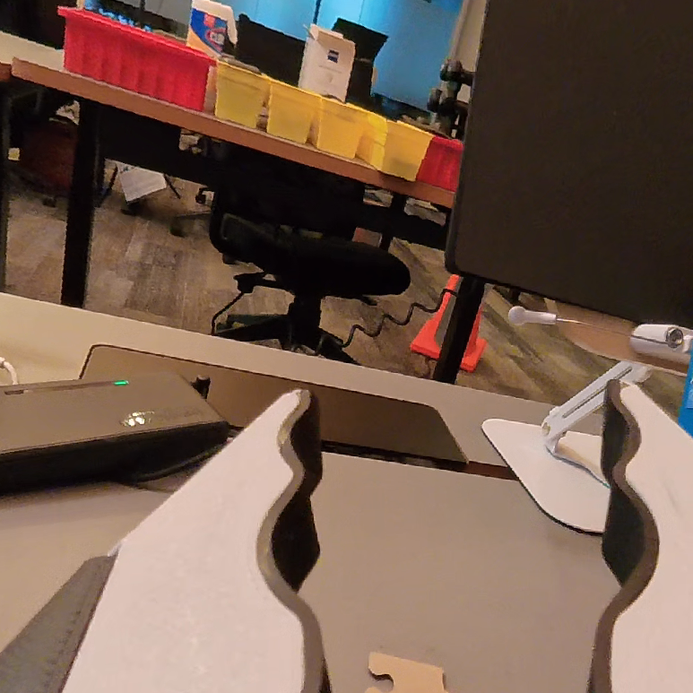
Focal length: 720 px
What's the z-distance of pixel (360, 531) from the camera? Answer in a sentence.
Pixel (360, 531) has a depth from the camera of 15.2 inches.
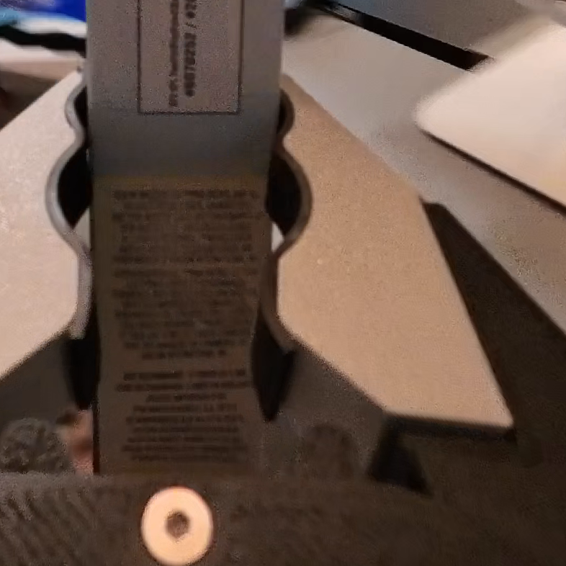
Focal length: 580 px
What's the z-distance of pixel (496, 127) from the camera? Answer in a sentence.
Pixel (496, 127) has a depth from the camera of 14.4 inches.
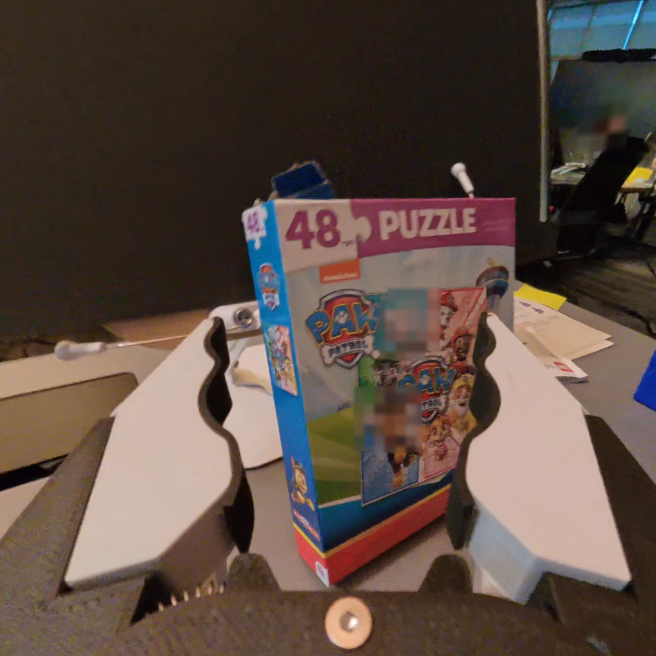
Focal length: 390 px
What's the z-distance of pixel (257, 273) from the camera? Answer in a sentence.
Pixel (257, 273) has a depth from the camera of 8.2 inches.
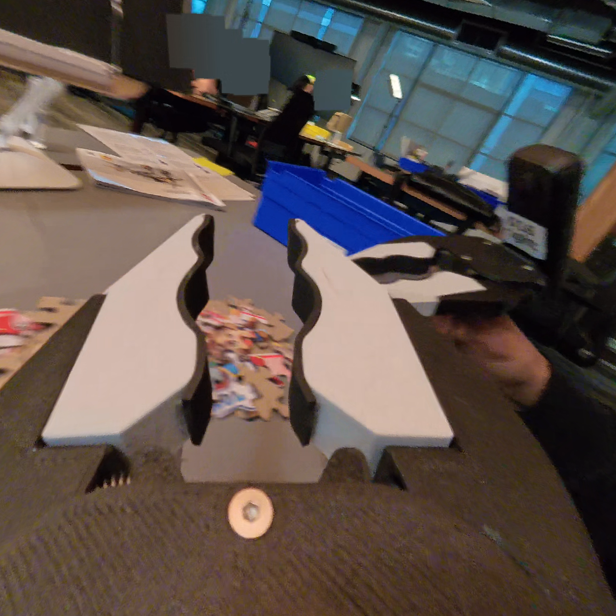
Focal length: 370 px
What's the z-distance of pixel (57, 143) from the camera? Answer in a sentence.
Pixel (57, 143) has a depth from the camera of 18.9 inches.
